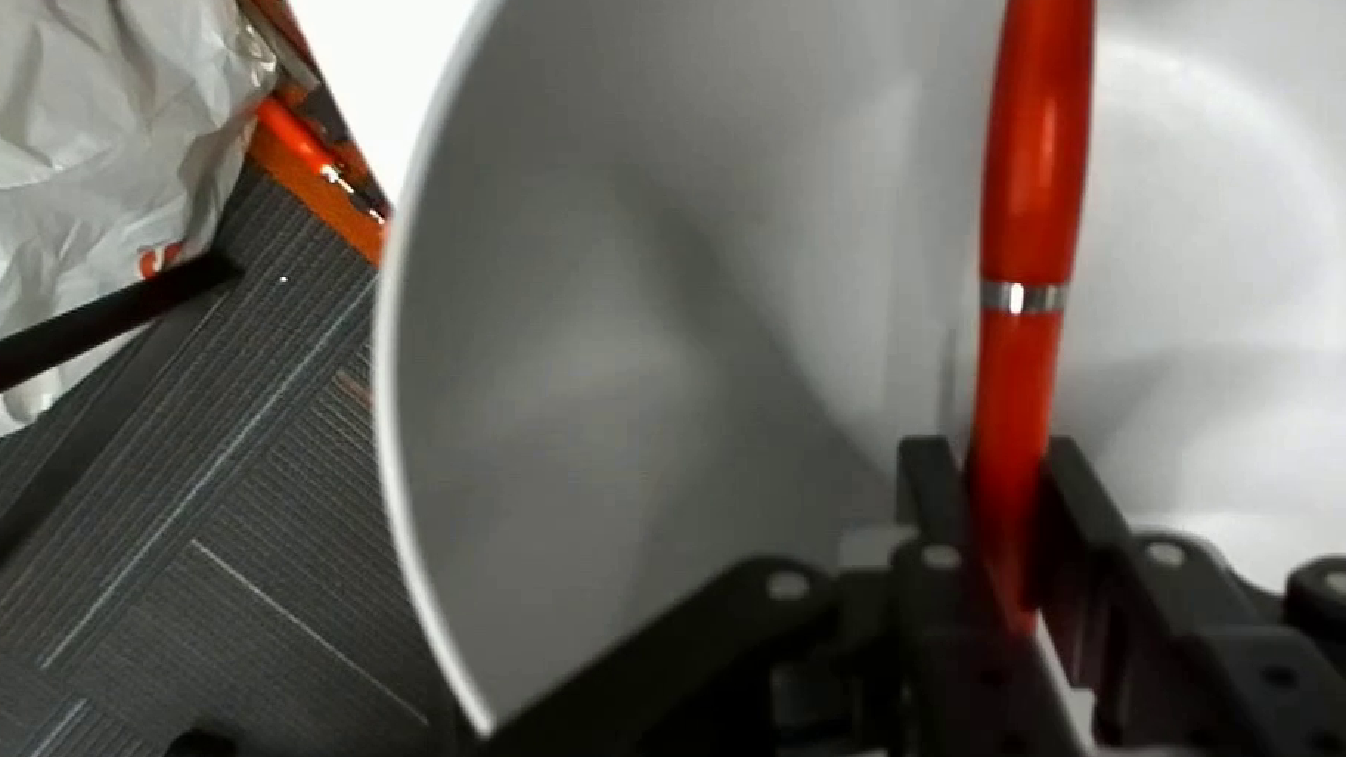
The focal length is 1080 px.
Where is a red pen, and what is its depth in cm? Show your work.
Position in the image: (1047, 50)
Edge pixels: (980, 236), (1075, 246)
Span in pixels = sqrt((1075 - 980)^2 + (246 - 236)^2) = 96 px
Real span ≈ 1.2 cm
Distance = focal length * real span / span in pixels = 1080 * 1.2 / 96 = 13.5 cm
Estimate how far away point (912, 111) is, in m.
0.164
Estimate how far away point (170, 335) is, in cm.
97.3
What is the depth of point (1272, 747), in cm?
8.8
